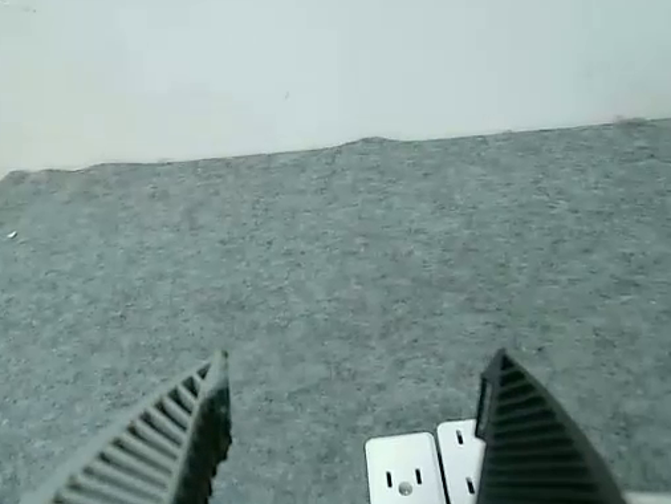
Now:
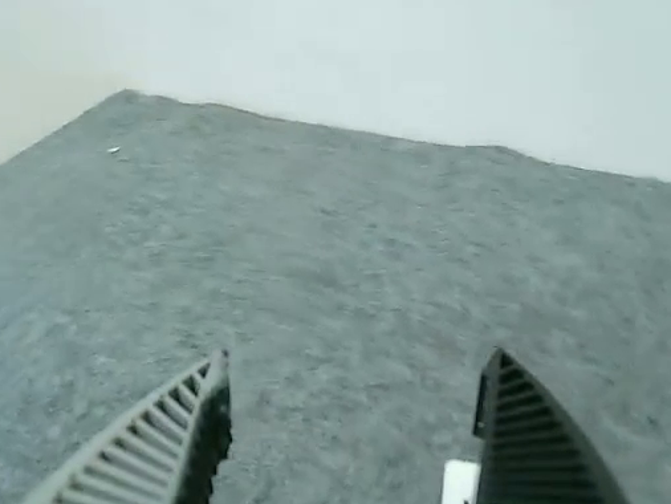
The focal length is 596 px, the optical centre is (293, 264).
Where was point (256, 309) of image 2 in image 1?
[176, 352]
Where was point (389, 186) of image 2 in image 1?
[276, 200]
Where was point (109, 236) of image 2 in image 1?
[22, 322]
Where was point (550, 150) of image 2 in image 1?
[413, 128]
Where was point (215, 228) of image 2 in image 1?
[123, 285]
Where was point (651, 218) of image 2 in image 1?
[509, 167]
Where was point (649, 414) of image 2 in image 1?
[536, 345]
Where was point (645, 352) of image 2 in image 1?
[523, 291]
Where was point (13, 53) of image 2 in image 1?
out of view
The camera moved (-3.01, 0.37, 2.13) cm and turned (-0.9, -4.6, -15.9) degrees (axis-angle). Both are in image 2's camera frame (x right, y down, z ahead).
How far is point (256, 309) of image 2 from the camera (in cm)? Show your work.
Same point in image 1: (176, 352)
Lens distortion: small
Without the rotation = (176, 352) rotated by (0.9, 4.6, 15.9) degrees = (207, 313)
Parallax in x = 207 - 256 = -49 px
Pixels from centre = 207 - 293 = -86 px
Depth = (focal length * move right - pixels from centre * move ahead) / parallax = (596 * (-3.01) - (-86) * 2.13) / (-49) = (-1793.96 - (-183.18)) / (-49) = -1610.78 / (-49) = 32.9 cm
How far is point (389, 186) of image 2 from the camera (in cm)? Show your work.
Same point in image 1: (276, 200)
Lens distortion: small
Without the rotation = (276, 200) rotated by (0.9, 4.6, 15.9) degrees = (343, 195)
Parallax in x = 343 - 389 = -46 px
Pixels from centre = 343 - 293 = 50 px
Depth = (focal length * move right - pixels from centre * move ahead) / parallax = (596 * (-3.01) - 50 * 2.13) / (-46) = (-1793.96 - 106.5) / (-46) = -1900.46 / (-46) = 41.3 cm
